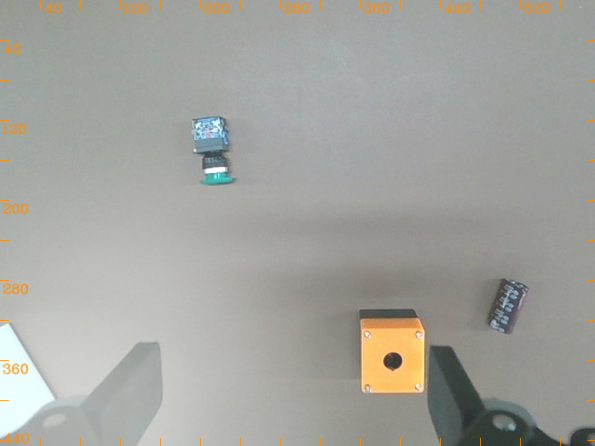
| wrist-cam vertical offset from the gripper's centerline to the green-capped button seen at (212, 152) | 62 millimeters up |
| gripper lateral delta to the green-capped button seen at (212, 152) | 123 millimeters to the left |
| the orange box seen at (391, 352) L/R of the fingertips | right |
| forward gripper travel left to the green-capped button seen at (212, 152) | 385 millimeters |
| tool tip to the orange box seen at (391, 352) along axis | 349 millimeters |
